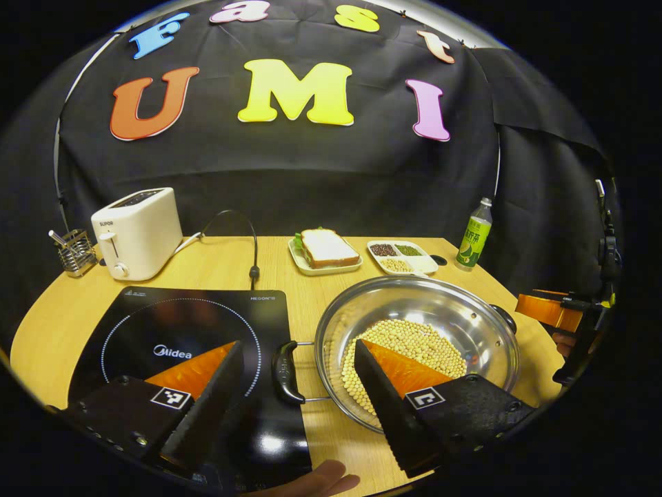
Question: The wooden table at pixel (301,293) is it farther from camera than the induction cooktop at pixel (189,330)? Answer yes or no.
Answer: yes

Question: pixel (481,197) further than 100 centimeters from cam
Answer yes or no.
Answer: no

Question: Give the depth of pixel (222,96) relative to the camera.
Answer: 43.2 centimeters, roughly.

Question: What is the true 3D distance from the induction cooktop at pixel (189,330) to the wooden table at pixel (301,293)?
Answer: About 20.2 centimeters apart.

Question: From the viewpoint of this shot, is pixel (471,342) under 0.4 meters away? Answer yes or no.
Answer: yes

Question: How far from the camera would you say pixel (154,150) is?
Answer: I'd estimate 42.7 centimeters.

